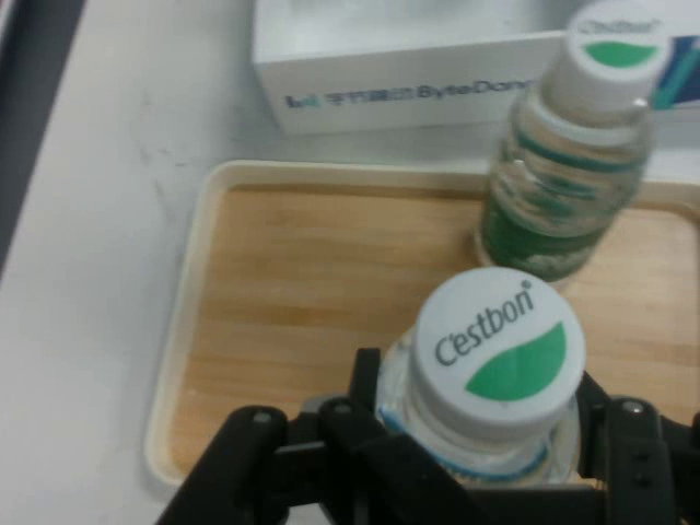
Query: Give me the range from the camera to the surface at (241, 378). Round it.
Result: Estimated at 15 inches.
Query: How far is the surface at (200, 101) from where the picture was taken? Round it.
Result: Estimated at 17 inches.
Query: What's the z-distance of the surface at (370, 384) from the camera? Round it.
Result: 6 inches from the camera.
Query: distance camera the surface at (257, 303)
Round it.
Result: The camera is 15 inches from the surface at (257, 303).
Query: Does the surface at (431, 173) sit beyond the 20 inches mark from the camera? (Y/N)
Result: N
